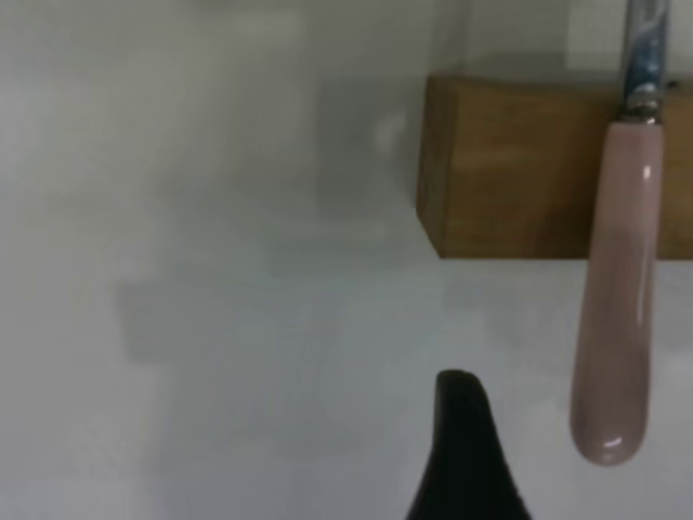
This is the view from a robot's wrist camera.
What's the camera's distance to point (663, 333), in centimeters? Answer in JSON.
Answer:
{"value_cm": 18.3}
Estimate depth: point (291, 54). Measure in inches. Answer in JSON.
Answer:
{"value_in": 6.0}
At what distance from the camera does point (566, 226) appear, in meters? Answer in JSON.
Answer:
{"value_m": 0.134}
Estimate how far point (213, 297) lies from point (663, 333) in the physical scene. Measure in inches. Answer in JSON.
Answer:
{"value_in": 4.8}
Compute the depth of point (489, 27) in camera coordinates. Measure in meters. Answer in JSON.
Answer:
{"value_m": 0.152}
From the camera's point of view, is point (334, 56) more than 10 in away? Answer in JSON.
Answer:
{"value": false}
